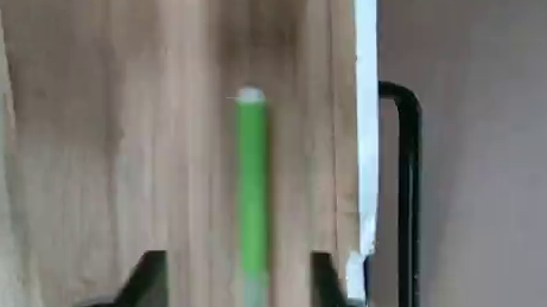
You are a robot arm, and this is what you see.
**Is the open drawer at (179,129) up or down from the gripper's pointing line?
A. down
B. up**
B

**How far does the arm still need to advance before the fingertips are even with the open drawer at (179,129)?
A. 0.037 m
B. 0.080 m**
B

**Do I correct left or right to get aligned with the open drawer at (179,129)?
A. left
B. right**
A

